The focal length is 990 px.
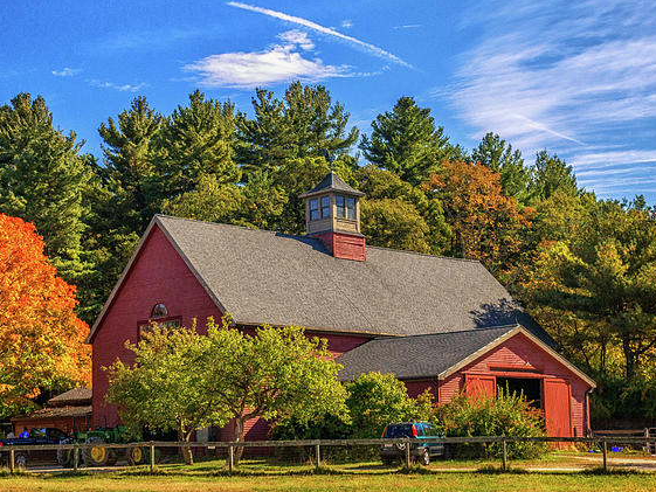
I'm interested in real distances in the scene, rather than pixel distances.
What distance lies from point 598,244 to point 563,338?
19.7 feet

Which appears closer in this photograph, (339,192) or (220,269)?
(220,269)

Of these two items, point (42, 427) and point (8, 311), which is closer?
point (8, 311)

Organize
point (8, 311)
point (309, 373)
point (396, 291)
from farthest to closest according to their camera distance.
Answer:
point (396, 291)
point (8, 311)
point (309, 373)

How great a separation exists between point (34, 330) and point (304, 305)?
492 inches

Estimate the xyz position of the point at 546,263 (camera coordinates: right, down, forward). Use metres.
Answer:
(12.30, 1.00, 56.71)

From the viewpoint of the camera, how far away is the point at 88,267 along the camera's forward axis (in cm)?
6462

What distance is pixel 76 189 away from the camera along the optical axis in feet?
230

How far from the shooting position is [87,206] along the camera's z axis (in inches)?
2875

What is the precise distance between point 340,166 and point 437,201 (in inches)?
355

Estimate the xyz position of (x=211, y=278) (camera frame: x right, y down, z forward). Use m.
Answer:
(-5.15, 1.44, 43.32)

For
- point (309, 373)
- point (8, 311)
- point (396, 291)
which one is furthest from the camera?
point (396, 291)

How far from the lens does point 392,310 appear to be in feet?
163

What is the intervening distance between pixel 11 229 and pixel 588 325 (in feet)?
93.9

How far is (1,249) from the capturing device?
45.4 meters

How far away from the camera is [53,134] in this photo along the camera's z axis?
231ft

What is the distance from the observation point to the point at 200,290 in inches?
1704

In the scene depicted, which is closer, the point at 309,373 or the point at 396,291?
the point at 309,373

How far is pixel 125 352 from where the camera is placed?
4643 centimetres

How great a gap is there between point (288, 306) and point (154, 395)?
38.7 feet

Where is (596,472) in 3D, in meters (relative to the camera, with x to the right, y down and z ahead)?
(7.04, 5.96, 26.35)

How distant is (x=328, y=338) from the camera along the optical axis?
148 feet

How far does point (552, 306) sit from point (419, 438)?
2214 cm
